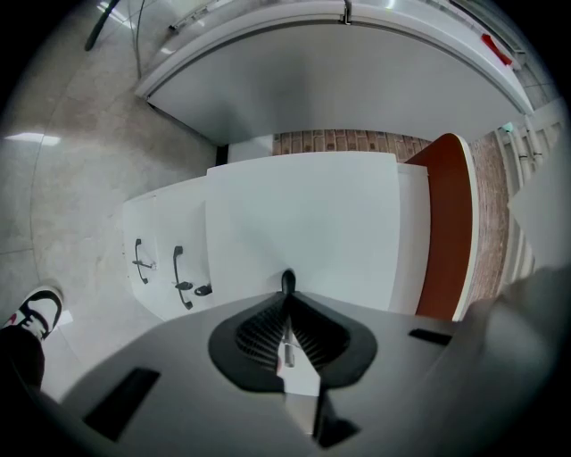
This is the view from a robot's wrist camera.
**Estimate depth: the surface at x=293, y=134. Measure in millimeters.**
633

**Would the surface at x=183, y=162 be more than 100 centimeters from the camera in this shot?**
no

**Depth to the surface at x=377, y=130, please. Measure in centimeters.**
49

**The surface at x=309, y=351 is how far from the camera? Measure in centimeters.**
8

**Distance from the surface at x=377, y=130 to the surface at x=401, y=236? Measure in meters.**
0.67

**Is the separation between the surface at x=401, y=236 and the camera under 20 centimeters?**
yes

